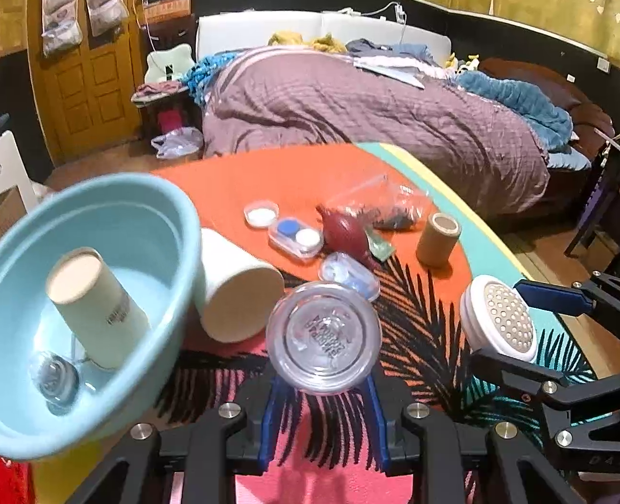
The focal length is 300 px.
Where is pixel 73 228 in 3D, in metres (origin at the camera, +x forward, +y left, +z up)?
(0.244, 0.258, 0.032)

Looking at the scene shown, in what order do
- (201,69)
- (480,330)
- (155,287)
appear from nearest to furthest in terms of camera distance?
(480,330) → (155,287) → (201,69)

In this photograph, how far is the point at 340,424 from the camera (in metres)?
0.189

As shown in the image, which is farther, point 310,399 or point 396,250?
point 396,250

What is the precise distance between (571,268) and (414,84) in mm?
1248

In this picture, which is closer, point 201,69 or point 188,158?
point 201,69

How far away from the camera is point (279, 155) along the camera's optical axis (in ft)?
1.589

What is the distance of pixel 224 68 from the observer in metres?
1.075

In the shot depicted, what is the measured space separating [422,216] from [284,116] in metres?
0.484

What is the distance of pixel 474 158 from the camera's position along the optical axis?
80.6 centimetres

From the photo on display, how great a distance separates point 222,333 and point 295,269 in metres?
0.110

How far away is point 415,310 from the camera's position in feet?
0.876

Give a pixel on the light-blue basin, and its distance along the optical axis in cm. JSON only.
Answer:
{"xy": [144, 230], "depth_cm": 25.3}

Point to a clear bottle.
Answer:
(324, 338)

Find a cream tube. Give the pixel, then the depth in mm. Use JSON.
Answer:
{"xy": [96, 304], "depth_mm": 165}

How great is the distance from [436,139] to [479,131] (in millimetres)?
221

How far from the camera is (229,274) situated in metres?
0.197

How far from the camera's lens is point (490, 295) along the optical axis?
14.2 cm

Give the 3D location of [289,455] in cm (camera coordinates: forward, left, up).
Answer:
(17.0, 1.6, -14.2)

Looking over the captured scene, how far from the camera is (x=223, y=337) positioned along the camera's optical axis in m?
0.215
